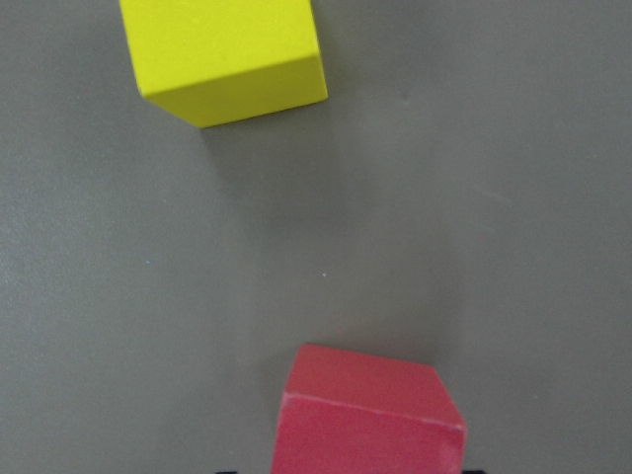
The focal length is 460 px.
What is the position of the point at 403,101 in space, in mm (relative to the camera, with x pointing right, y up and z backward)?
(32, 51, -168)

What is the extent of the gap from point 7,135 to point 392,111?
0.495ft

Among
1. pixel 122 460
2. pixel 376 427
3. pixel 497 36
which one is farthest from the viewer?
pixel 122 460

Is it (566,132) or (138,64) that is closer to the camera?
(138,64)

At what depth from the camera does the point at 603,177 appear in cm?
16.5

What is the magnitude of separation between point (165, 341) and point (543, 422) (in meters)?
0.149

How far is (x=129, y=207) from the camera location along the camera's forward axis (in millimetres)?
179

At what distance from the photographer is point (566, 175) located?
0.545ft

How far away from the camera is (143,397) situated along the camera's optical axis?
184 millimetres

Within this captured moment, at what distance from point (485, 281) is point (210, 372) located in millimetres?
111

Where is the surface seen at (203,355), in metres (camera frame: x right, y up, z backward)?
(-0.044, -0.046, -0.180)

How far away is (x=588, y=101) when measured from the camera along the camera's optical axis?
164 mm

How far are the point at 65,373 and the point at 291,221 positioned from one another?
11.1 cm

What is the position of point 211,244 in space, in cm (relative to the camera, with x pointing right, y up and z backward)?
(-4.0, -0.2, -17.7)

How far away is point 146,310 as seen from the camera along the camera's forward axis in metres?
0.181

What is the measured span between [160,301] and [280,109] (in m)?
0.088

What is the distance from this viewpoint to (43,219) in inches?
7.15

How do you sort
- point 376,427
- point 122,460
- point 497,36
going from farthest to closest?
point 122,460 > point 497,36 > point 376,427

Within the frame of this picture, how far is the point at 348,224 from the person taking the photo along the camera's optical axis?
0.568 ft

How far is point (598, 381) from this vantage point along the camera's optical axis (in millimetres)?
170

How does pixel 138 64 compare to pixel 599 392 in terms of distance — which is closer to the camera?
pixel 138 64

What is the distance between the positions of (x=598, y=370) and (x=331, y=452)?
0.112m

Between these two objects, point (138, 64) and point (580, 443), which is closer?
point (138, 64)
